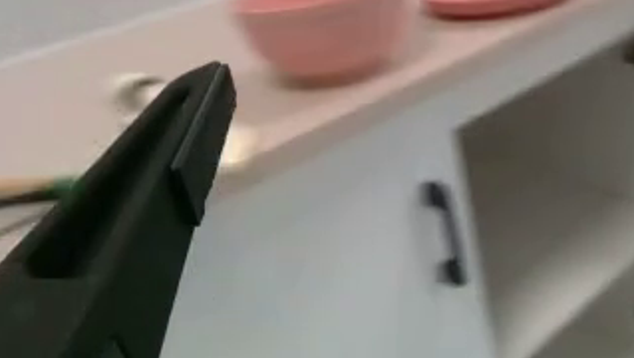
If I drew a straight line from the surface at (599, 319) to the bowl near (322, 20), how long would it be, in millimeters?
about 764 millimeters
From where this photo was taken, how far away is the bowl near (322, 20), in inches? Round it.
about 20 inches
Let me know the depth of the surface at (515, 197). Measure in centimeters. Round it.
about 103 centimeters
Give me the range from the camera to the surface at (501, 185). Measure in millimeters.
about 1066 millimeters
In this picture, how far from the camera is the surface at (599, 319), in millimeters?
about 1012 millimeters
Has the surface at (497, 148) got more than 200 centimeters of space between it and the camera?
no
